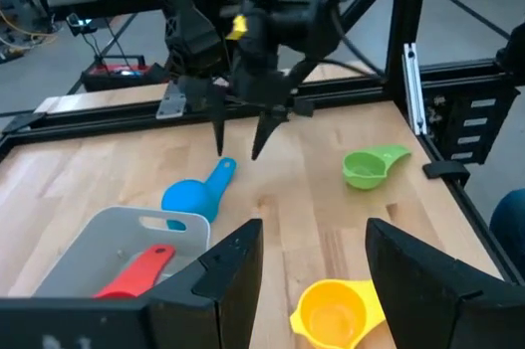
Relative to the gripper, the yellow measuring cup @ (337, 314) is on the right.
camera-frame move from the yellow measuring cup @ (337, 314) to the red measuring cup @ (135, 279): 19.4 cm to the left, 3.8 cm up and 1.2 cm back
